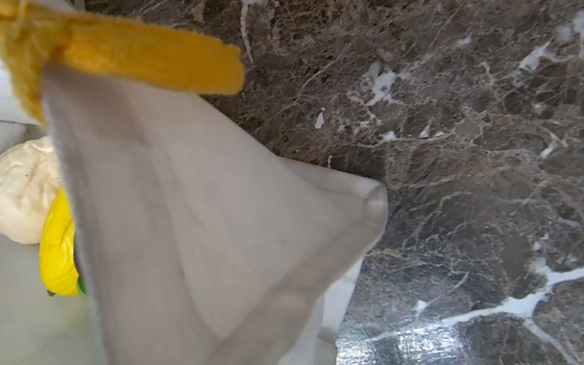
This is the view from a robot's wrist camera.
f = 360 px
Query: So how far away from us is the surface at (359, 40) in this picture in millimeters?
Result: About 276 mm.
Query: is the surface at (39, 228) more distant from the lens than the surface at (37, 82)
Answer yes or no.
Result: yes
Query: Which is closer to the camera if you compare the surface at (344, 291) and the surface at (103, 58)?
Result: Looks like the surface at (103, 58).
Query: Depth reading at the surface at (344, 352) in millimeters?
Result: Looks like 281 mm.
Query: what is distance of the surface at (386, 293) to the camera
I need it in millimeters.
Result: Approximately 277 mm.
